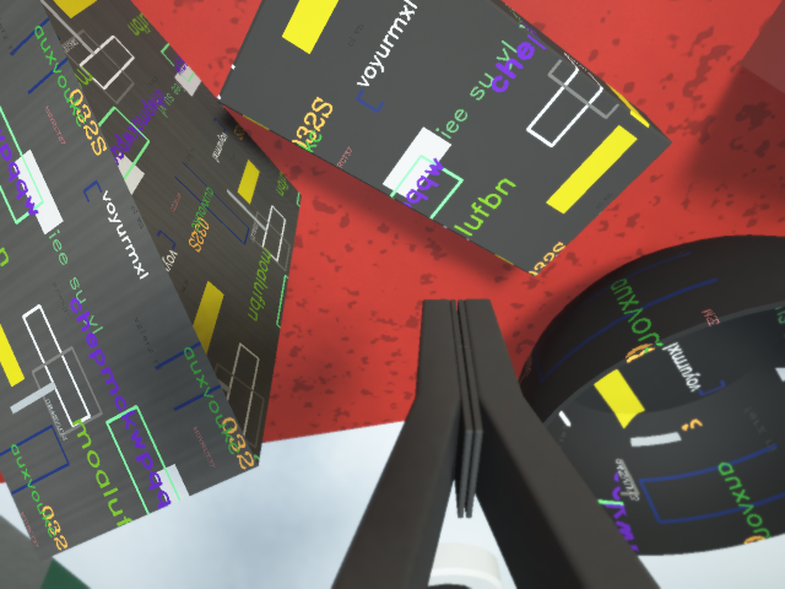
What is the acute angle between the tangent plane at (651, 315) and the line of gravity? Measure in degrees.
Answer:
4
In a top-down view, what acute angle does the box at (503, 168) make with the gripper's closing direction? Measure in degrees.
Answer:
34
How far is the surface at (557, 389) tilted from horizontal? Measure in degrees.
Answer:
89
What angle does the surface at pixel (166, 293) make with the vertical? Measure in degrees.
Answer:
50
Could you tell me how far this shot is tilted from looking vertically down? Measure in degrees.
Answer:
41
